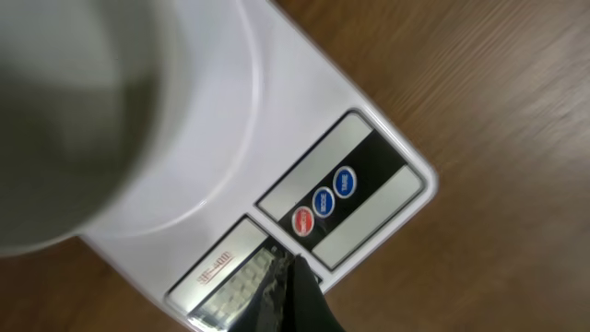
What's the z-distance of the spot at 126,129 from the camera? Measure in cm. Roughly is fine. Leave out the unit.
13

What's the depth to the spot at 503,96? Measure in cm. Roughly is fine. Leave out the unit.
15

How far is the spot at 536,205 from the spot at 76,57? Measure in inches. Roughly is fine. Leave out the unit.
9

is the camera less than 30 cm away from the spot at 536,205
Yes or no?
yes

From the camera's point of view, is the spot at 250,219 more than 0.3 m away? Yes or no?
no

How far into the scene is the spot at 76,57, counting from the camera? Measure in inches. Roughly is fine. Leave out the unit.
5

